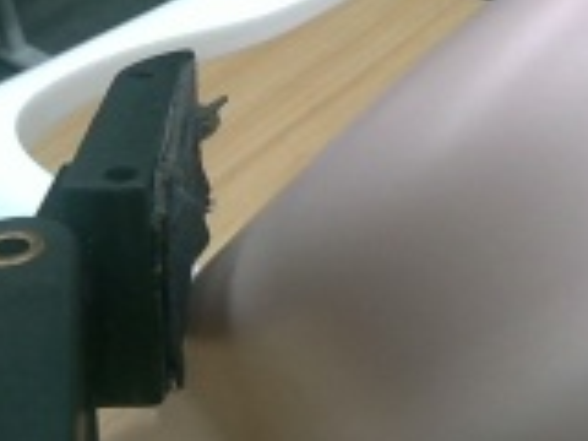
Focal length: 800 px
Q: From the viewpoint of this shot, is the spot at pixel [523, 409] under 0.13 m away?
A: yes
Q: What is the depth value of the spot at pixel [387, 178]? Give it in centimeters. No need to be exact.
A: Roughly 7 cm.
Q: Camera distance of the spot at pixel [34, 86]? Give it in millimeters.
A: Looks like 136 mm.
